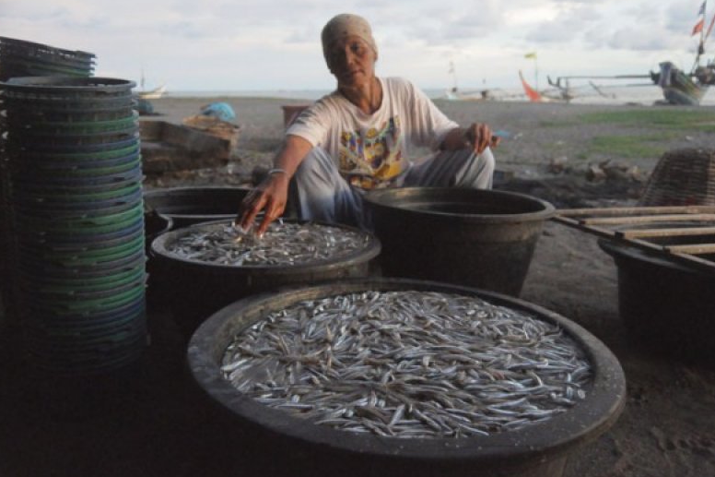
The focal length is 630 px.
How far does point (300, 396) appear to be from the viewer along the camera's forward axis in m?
2.00

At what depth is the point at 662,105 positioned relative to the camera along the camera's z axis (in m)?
35.4

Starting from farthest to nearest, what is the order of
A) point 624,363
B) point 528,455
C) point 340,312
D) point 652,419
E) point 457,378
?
point 624,363 > point 652,419 > point 340,312 > point 457,378 > point 528,455

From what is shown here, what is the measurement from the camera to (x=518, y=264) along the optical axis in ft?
13.1

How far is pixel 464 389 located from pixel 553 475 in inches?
14.7

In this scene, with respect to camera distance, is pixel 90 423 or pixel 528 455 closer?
pixel 528 455

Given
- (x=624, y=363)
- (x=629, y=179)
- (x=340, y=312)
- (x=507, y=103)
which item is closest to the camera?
(x=340, y=312)

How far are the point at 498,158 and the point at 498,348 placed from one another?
37.5 feet

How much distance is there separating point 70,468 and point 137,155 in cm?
139

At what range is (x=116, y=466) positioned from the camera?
2.70 metres

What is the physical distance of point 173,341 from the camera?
396 cm

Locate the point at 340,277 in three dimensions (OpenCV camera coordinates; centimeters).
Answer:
(-9, 19, 316)

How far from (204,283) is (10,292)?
113 cm

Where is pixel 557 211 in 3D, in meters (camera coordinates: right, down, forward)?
(1.31, -0.17, 4.12)

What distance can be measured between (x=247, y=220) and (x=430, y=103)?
210 centimetres

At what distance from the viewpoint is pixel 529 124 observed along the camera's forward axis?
21.9 meters

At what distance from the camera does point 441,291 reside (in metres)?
2.98

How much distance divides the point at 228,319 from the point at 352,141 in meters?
2.59

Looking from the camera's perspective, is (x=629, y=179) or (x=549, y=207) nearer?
(x=549, y=207)

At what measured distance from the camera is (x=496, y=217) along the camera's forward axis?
12.2 ft

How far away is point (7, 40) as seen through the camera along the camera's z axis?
10.6 ft

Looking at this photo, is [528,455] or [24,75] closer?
[528,455]

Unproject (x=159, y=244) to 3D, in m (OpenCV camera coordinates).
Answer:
(-1.11, 0.03, 3.55)
